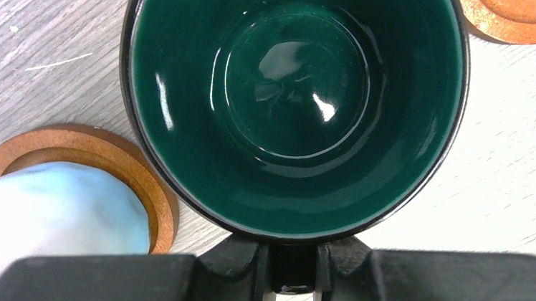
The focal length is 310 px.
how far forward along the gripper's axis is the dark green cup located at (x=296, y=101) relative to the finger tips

3.4 centimetres from the fingertips.

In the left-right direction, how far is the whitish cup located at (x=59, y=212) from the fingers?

Approximately 9.8 centimetres left.

